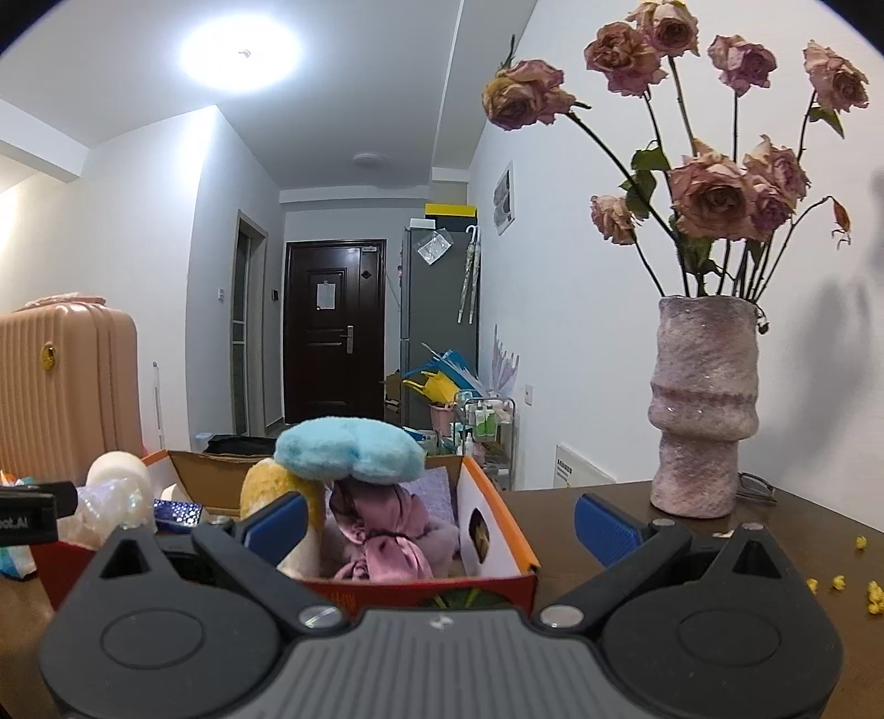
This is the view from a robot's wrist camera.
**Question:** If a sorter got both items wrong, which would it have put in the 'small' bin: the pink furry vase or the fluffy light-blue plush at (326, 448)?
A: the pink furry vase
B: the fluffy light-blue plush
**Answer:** A

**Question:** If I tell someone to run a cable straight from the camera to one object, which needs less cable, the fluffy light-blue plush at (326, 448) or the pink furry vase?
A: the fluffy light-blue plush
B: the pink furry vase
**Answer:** A

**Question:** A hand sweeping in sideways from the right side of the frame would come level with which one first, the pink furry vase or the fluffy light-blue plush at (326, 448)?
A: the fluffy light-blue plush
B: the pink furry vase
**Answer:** B

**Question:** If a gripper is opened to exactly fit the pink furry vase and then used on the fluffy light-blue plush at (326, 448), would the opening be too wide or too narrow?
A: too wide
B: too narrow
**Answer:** A

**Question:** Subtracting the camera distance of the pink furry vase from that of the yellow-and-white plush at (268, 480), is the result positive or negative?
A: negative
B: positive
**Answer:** A

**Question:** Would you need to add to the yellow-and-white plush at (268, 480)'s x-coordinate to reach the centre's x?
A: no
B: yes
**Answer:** B

